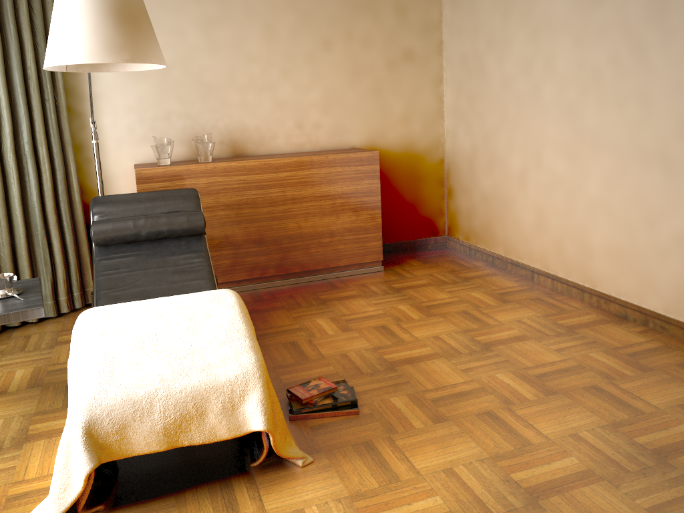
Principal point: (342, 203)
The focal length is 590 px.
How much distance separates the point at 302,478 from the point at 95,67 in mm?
1818

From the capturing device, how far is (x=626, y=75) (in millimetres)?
3090

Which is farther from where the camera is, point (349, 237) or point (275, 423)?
point (349, 237)

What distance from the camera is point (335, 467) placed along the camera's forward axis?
6.64 feet

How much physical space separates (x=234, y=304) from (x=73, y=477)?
0.76m

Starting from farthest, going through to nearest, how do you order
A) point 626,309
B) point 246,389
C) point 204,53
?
1. point 204,53
2. point 626,309
3. point 246,389

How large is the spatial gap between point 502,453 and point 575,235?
1862 millimetres

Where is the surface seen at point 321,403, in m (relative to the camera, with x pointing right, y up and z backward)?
(-0.08, -0.81, -2.39)

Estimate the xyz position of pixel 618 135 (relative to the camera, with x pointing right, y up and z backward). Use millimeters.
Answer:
(1489, 367, -3181)

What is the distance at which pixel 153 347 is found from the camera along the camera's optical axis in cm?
202

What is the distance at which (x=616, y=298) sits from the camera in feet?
10.8

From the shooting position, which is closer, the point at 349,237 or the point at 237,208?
the point at 237,208

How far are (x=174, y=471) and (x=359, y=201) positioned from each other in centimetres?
251

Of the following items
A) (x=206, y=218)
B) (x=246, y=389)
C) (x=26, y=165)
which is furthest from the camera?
(x=206, y=218)

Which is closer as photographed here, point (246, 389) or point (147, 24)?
point (246, 389)

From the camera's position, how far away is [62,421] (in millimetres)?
2421

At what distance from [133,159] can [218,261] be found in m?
0.95

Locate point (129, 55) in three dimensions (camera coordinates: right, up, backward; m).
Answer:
(-0.77, 0.54, -2.14)

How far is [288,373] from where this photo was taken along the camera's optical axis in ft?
9.06

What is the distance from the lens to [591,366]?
2.69 meters

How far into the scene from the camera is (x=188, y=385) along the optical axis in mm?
1898

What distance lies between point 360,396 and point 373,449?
40 centimetres

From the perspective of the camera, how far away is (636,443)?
2077 mm
